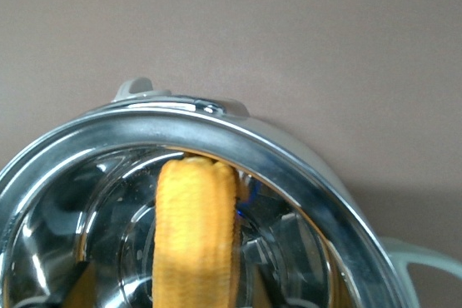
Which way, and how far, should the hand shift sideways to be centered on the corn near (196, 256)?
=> 1.0 centimetres to the right
